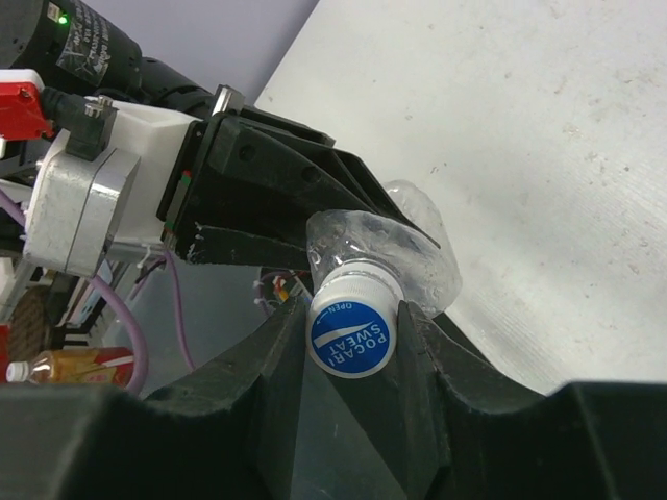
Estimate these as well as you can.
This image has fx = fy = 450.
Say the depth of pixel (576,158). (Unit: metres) Roughly 0.428 m.
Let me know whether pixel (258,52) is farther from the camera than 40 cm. yes
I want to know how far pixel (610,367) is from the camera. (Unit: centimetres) About 38.2 cm.
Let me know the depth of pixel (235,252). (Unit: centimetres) It's about 21.7 cm away.
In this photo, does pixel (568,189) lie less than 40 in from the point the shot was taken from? yes
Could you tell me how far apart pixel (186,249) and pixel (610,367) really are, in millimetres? Approximately 369 mm.
